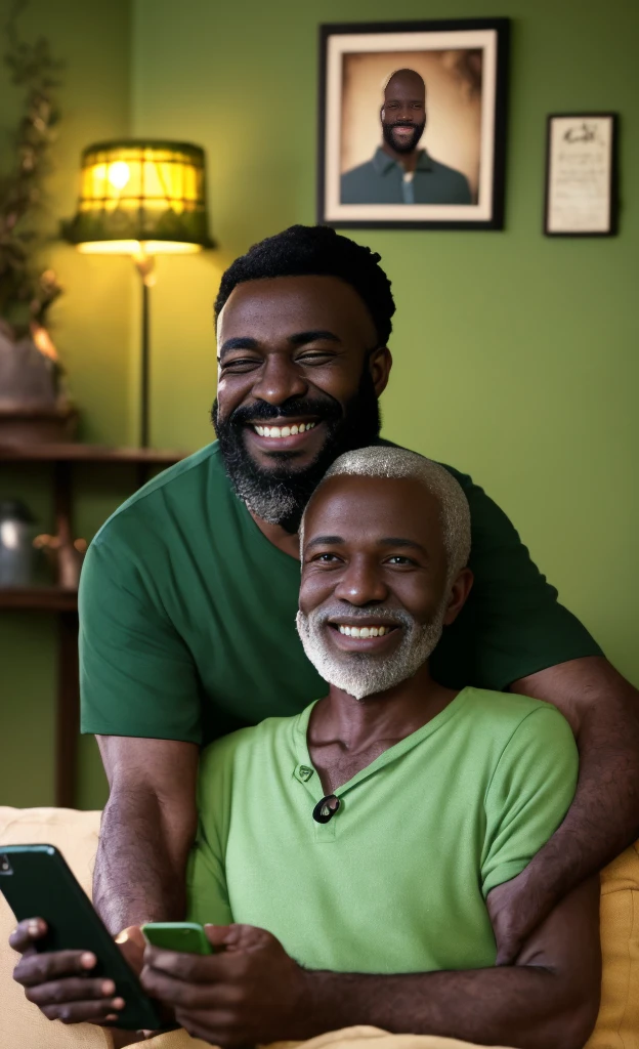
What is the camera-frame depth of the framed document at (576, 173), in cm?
362.7
